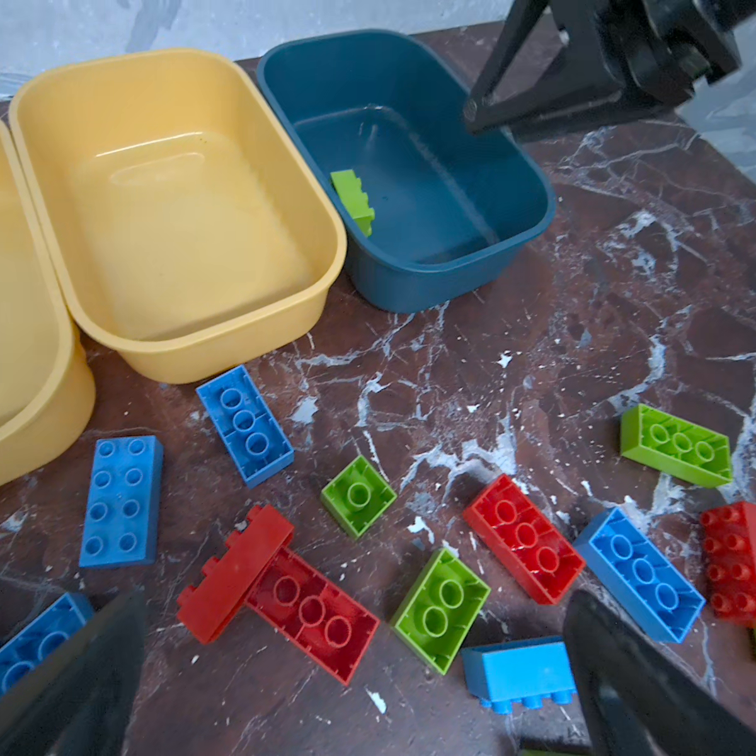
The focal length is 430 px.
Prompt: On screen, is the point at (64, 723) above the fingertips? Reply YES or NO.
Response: NO.

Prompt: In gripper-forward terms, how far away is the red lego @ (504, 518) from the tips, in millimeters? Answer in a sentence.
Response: Moving straight along its axis, the tool tip reaches the level of the red lego @ (504, 518) after 131 mm.

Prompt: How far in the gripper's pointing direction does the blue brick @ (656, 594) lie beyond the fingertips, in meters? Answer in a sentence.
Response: Along the tool axis, the blue brick @ (656, 594) sits beyond the tool tip by 0.101 m.

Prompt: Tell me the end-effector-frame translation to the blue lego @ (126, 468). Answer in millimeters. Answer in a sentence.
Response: In the end effector's own frame, reaching the blue lego @ (126, 468) takes a move of 125 mm to the left, 63 mm down and 132 mm forward.

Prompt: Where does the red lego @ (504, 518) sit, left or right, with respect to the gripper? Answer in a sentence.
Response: In this image, the red lego @ (504, 518) sits on the gripper's right.

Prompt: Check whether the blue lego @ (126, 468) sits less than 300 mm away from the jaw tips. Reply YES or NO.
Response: YES

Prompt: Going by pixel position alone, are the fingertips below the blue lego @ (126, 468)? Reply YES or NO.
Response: YES.

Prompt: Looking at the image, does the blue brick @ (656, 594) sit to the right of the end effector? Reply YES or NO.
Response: YES

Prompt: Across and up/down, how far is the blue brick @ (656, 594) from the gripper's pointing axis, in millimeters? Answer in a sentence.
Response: To center the blue brick @ (656, 594) on the tool axis, the gripper moves 175 mm to the right and 125 mm down.

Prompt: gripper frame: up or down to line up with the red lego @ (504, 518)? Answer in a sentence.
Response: To aim directly at the red lego @ (504, 518), the end effector must shift, in its own frame, down.

